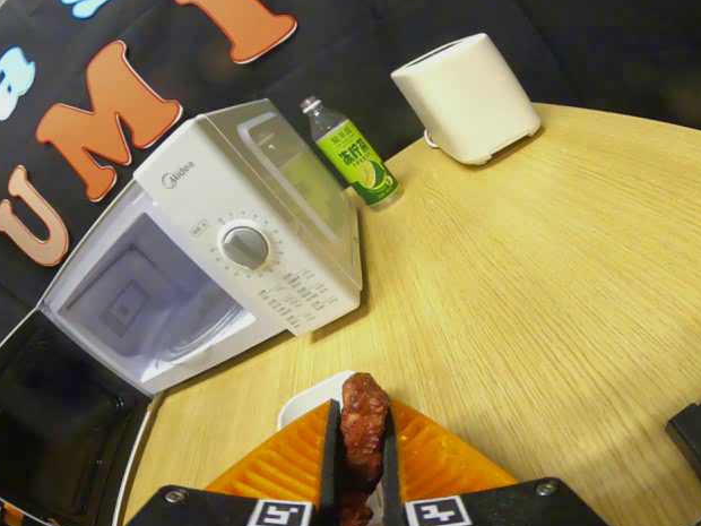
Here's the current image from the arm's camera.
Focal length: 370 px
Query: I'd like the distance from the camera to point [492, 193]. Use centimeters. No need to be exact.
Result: 38 centimeters
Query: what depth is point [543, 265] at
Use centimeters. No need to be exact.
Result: 25 centimeters
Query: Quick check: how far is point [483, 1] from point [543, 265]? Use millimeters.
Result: 693 millimeters
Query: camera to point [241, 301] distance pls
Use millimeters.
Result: 367 millimeters
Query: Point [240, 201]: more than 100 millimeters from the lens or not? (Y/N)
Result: Y
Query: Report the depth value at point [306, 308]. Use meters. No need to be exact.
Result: 0.33 meters
